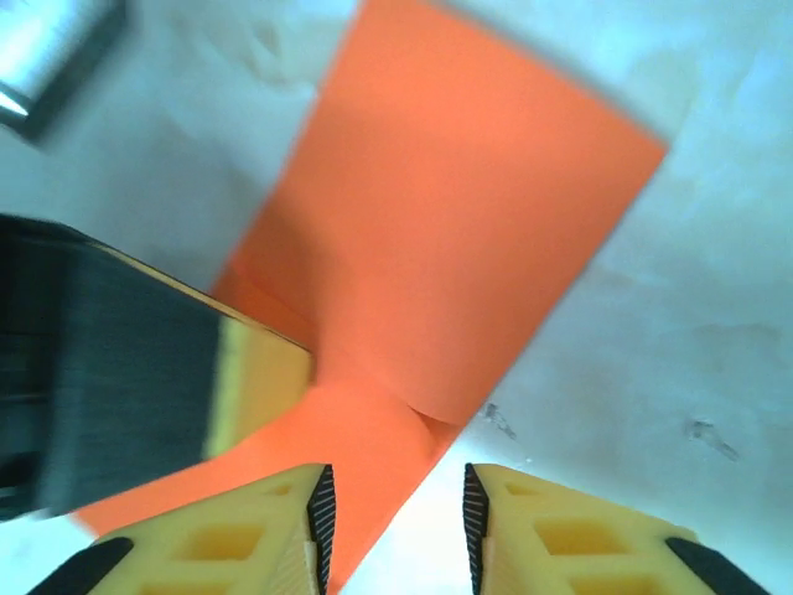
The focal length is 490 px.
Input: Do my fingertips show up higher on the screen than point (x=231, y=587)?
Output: Yes.
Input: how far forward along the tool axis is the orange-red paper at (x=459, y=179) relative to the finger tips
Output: 0.076 metres.
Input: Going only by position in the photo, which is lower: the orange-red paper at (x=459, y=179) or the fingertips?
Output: The fingertips are lower in the photo.
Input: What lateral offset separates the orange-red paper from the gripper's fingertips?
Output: From here, 0.018 metres right.
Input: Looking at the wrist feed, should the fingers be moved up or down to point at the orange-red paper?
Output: Up, in its own frame.
